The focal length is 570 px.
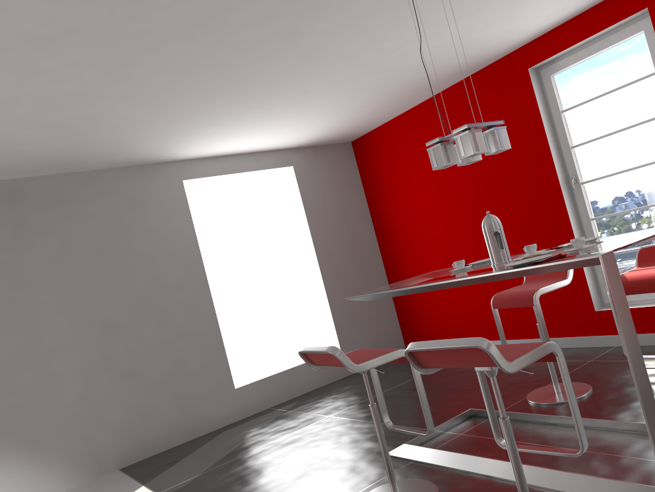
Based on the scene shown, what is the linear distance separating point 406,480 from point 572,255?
1488mm

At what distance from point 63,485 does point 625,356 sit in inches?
178

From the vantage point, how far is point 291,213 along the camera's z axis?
6531mm

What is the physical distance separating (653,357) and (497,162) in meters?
2.54

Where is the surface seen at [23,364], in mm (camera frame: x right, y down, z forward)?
(-2448, 957, 4576)

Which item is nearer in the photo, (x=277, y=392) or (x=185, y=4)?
(x=185, y=4)

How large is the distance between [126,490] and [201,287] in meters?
1.94

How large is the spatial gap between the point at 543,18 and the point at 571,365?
2.64 meters

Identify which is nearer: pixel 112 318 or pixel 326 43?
pixel 326 43

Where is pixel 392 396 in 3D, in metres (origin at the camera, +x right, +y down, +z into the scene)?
(0.56, 1.29, 4.88)

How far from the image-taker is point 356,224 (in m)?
6.67

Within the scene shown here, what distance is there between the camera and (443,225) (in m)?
5.89

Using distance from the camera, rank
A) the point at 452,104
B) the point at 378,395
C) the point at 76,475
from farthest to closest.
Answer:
the point at 452,104 > the point at 76,475 > the point at 378,395

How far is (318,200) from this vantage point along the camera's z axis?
644 centimetres

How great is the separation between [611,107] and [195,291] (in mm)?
3938

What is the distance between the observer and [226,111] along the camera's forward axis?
14.6 ft

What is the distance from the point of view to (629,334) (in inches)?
84.6

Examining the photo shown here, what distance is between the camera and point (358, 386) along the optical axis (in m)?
5.59

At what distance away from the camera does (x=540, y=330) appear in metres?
3.81

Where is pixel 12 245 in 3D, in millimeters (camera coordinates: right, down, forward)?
(-2598, -8, 4679)

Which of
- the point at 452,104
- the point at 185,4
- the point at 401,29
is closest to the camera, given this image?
the point at 185,4

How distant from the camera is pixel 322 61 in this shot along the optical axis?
3.94 meters

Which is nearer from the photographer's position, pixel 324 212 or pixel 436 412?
pixel 436 412
